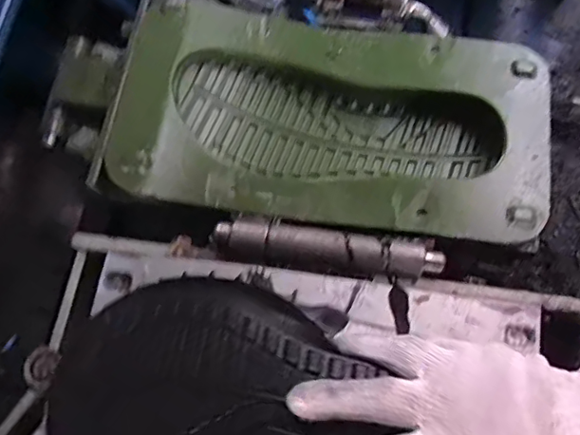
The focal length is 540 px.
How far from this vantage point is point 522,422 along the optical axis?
25.3 centimetres

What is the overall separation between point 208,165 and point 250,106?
69 mm

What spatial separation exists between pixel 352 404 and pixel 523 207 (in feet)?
0.655

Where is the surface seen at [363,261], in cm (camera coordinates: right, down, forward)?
(5.1, 3.0, 36.8)

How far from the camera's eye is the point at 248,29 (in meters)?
0.436

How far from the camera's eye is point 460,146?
42.5 cm

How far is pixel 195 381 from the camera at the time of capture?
1.077ft

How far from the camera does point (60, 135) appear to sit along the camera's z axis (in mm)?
431

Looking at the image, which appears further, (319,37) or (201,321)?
(319,37)

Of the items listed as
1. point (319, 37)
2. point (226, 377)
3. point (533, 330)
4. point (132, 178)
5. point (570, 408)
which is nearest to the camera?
point (570, 408)

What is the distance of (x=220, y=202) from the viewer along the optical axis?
0.401 m

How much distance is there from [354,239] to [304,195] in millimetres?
56

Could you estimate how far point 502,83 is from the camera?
0.410 metres

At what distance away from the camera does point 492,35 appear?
621 mm

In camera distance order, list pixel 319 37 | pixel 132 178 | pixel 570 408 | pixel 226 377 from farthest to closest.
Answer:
pixel 319 37 → pixel 132 178 → pixel 226 377 → pixel 570 408

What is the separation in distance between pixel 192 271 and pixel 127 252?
0.202ft

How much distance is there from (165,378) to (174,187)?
0.438 ft

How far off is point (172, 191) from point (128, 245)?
0.050 metres

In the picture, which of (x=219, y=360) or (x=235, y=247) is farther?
(x=235, y=247)

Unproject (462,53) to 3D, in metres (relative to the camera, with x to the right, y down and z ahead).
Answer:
(0.140, -0.133, 0.420)

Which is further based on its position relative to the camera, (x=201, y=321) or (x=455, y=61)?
(x=455, y=61)

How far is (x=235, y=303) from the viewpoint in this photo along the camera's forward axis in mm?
345

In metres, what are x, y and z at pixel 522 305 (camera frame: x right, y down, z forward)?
(0.161, 0.061, 0.359)
